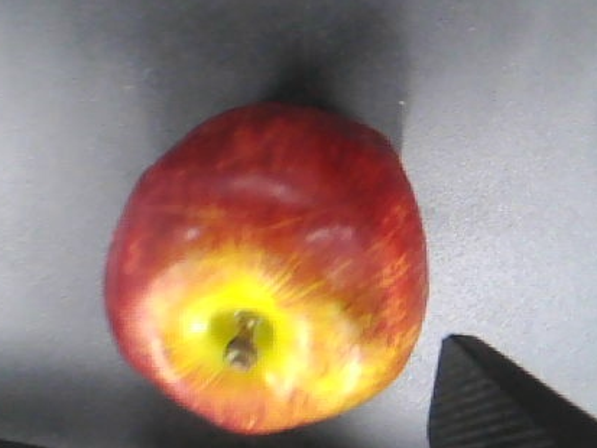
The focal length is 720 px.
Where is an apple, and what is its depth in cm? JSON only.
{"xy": [266, 265], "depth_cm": 13.7}
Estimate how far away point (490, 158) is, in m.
0.203
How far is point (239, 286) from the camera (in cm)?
13.9
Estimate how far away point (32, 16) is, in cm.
21.8
